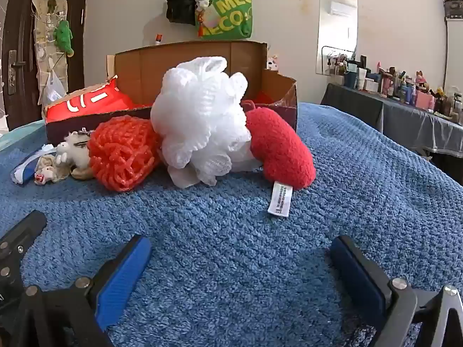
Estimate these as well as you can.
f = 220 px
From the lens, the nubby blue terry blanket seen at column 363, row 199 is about 6 in away.
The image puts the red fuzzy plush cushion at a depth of 6 in.
